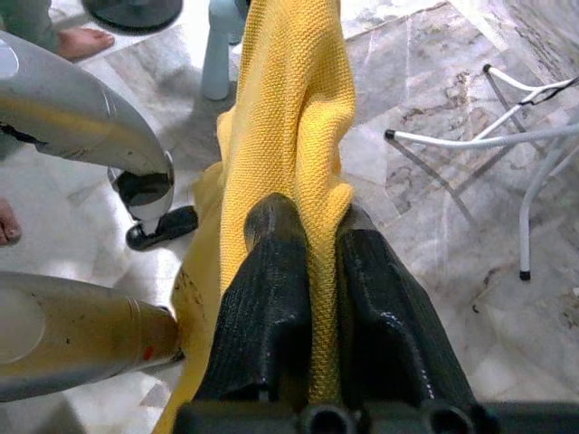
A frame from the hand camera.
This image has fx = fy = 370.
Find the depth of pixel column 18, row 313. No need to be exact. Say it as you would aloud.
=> Twenty-six centimetres
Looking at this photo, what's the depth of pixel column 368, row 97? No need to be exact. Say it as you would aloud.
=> One hundred fourteen centimetres
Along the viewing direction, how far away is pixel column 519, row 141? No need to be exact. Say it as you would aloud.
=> Eighty-seven centimetres
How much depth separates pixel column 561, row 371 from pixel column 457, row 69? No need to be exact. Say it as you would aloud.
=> Twenty-eight centimetres
